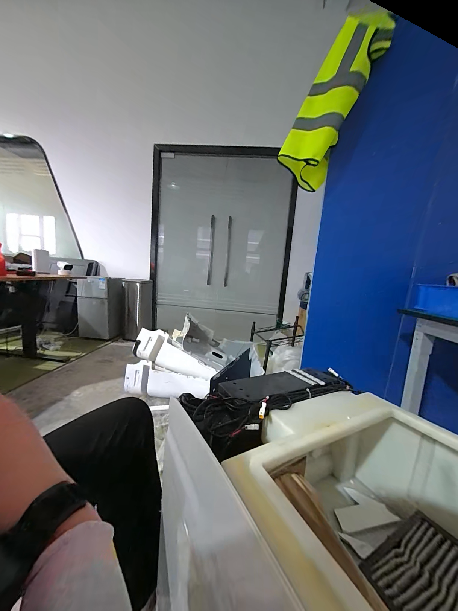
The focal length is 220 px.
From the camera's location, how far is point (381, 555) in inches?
12.47

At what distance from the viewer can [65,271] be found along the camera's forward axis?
1.747m

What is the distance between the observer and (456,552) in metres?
0.328

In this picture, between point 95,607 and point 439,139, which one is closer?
point 95,607

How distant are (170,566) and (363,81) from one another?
136.7 cm

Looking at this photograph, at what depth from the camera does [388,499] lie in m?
0.439

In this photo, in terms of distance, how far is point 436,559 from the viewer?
1.045 feet

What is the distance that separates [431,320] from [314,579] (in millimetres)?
874

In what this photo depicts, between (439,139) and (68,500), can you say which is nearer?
(68,500)

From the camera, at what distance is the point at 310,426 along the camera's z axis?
33.8cm

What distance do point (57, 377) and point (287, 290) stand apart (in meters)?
2.429

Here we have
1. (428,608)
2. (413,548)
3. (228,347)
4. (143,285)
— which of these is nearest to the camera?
(428,608)

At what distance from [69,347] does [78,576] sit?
2.398 meters

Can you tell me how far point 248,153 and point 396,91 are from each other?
6.157ft

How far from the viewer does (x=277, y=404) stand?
389 mm

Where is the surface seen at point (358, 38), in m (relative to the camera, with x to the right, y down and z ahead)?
(0.435, -0.892, 0.761)

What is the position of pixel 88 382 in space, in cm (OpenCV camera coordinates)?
(-106.0, 58.9, 161.4)

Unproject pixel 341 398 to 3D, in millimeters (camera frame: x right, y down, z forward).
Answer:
(229, 194, 447)

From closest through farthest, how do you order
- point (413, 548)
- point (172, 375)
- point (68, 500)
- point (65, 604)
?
point (65, 604)
point (68, 500)
point (413, 548)
point (172, 375)

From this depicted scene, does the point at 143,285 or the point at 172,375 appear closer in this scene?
the point at 172,375

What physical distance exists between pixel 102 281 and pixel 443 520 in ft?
8.495

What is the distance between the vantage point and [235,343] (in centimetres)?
148.2

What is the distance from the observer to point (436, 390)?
0.781 m
